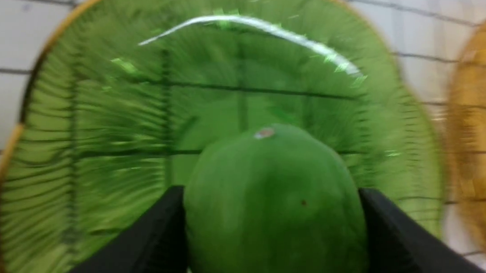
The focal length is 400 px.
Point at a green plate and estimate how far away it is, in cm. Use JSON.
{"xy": [210, 53], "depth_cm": 24.5}
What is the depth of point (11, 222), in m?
0.160
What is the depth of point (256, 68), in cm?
26.2
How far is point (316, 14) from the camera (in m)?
0.247
